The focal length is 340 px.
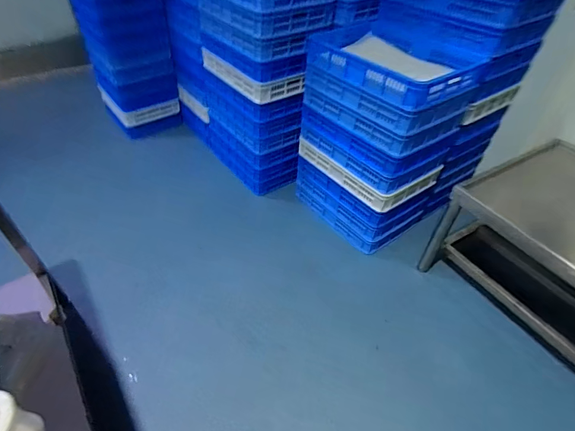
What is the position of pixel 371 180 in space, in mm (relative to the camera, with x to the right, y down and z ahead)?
(347, -147, 1477)

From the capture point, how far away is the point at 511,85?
1.493 meters

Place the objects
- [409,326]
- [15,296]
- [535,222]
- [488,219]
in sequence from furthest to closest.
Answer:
[535,222] > [409,326] > [488,219] > [15,296]

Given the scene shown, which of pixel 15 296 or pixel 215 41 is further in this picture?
pixel 215 41

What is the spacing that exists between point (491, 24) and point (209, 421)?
68.83 inches

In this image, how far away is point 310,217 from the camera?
6.187 feet

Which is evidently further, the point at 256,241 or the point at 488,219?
the point at 256,241

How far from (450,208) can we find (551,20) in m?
0.832

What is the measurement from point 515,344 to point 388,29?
1.413 metres

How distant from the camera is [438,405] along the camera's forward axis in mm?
1340

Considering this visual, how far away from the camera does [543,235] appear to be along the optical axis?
1.594 metres

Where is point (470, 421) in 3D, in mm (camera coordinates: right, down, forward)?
(675, 764, 1327)

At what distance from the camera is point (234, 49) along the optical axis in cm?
156.5

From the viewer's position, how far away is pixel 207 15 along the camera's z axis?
5.372 feet

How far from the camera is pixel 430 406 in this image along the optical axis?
1.330m

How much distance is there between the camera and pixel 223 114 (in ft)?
6.216

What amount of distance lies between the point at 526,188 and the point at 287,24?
1.267 metres

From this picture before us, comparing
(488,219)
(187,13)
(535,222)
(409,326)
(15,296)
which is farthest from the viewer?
(187,13)

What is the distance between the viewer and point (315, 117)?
5.172 feet

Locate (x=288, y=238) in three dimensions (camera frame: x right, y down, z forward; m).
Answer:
(-0.002, 0.125, 1.860)

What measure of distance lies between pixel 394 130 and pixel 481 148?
79.8cm

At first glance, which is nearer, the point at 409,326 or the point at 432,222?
the point at 409,326

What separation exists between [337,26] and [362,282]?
3.802 feet
